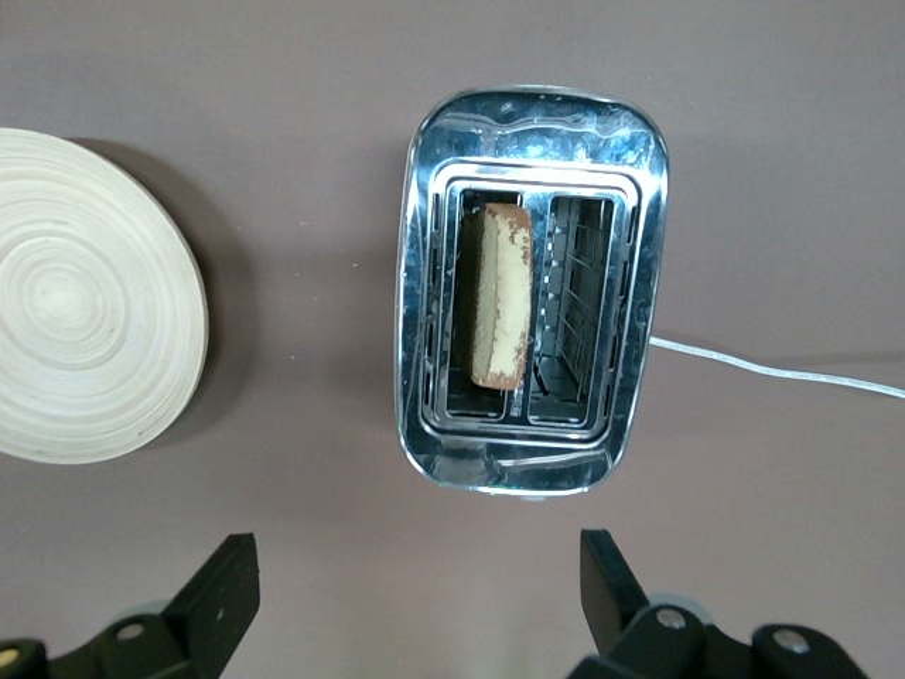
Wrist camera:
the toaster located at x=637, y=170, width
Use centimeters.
Looks like 15.5 cm.

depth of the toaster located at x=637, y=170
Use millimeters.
It's 306 mm away.

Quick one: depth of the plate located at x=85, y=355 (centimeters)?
51.8 cm from the camera.

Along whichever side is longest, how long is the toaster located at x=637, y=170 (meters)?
It's 0.249 m long.

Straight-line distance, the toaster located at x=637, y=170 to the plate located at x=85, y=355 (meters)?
approx 0.514 m

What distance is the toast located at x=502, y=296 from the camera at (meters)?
Approximately 0.282 m.

